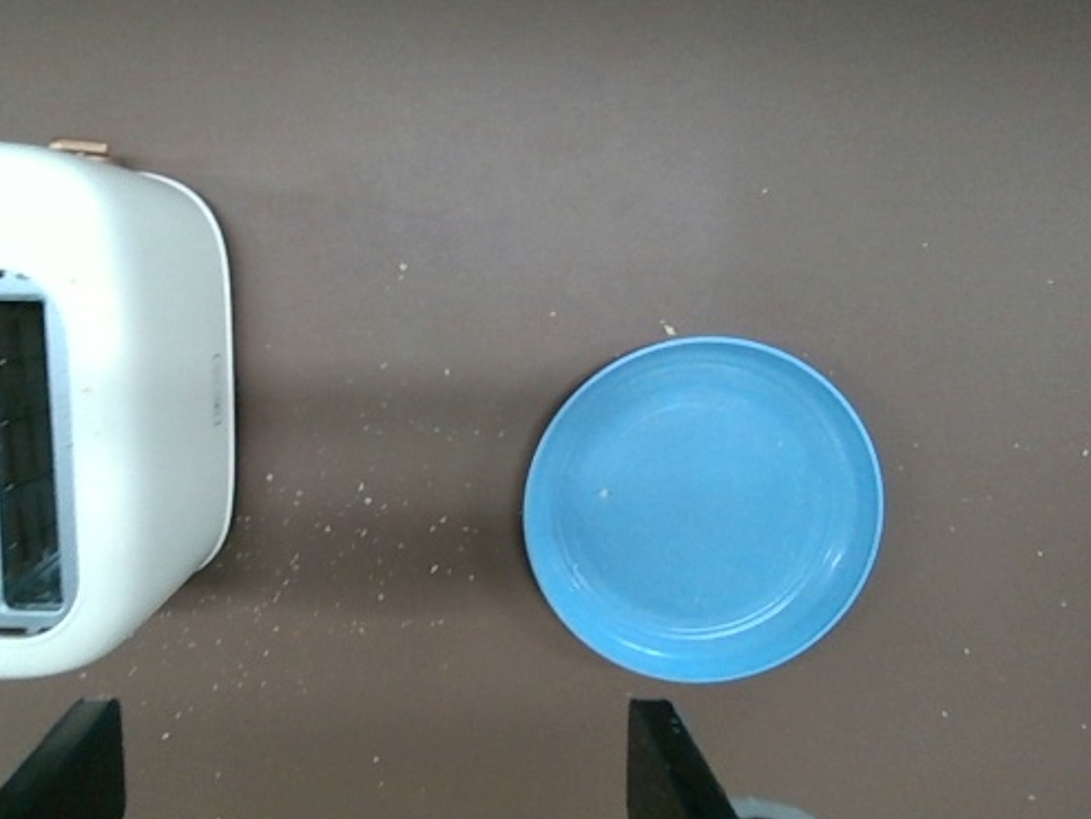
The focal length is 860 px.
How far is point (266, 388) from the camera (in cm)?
50.1
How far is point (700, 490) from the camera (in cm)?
49.5
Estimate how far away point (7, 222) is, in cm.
33.0
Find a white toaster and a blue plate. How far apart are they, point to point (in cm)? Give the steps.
White toaster: pixel (18, 304), depth ≈ 35.0 cm
Blue plate: pixel (702, 494), depth ≈ 49.5 cm
Gap in the image plane ≈ 33.9 cm
Depth gap = 49.5 − 35.0 = 14.5 cm
Total distance = √(gap in the image plane² + depth gap²) = √(33.9² + 14.5²) = 36.9 cm
